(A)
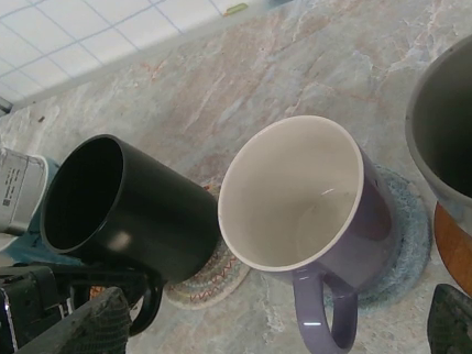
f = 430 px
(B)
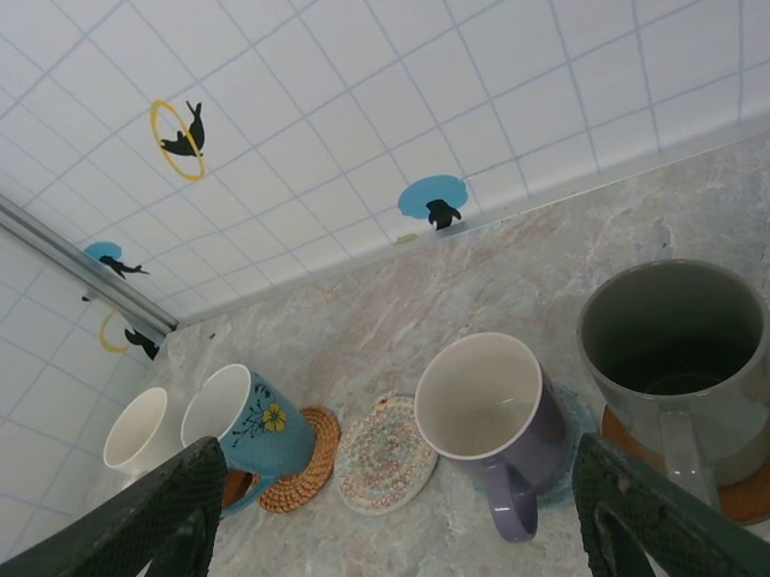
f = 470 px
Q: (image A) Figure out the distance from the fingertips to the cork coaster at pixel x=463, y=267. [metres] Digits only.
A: 0.180
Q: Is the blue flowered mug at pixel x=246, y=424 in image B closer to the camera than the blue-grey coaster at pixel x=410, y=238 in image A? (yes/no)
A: no
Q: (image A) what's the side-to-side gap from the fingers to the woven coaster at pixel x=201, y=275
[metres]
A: 0.057 to the left
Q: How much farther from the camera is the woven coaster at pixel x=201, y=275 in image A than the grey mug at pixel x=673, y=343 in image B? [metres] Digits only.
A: 0.058
